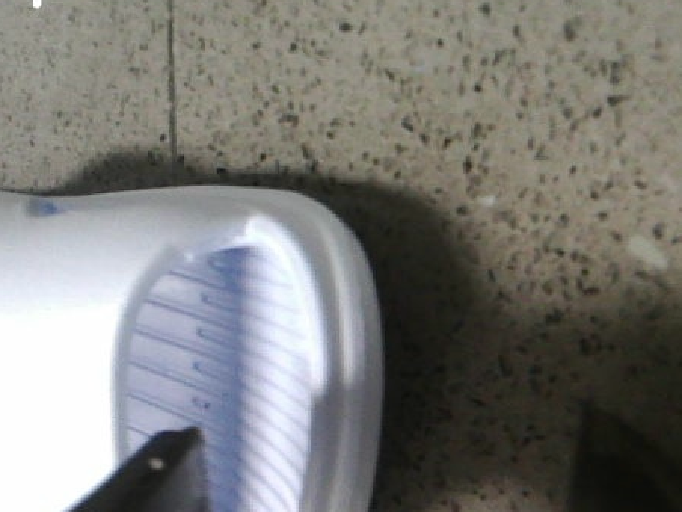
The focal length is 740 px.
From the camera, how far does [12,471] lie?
0.164m

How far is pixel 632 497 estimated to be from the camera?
0.092 m

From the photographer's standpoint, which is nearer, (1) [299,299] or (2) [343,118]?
(1) [299,299]

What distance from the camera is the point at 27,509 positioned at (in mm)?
166

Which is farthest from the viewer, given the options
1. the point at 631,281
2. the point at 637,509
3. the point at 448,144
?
the point at 448,144

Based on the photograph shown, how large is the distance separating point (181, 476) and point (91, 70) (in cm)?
16.9

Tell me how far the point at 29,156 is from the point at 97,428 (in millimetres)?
138

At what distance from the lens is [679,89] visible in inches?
4.66

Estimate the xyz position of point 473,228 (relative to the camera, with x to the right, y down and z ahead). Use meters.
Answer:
(0.026, -0.005, 0.143)

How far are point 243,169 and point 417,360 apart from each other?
6.8 cm

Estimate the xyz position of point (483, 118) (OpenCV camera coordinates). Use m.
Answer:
(0.027, -0.026, 0.142)

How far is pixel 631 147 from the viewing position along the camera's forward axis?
123 mm

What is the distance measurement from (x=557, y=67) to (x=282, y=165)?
0.229 ft

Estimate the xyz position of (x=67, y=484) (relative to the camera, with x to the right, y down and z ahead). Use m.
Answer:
(-0.057, 0.047, 0.156)

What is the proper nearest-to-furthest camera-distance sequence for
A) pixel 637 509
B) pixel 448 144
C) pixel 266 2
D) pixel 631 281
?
1. pixel 637 509
2. pixel 631 281
3. pixel 448 144
4. pixel 266 2

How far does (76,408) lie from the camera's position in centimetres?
15.0

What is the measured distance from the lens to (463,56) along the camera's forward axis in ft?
0.475

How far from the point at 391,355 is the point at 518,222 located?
40 millimetres

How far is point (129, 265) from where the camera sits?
0.478 feet

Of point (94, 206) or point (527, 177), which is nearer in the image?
point (527, 177)

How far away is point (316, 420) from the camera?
12.5 centimetres

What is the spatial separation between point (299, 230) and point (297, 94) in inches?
1.91

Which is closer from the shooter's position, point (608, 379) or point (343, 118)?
point (608, 379)
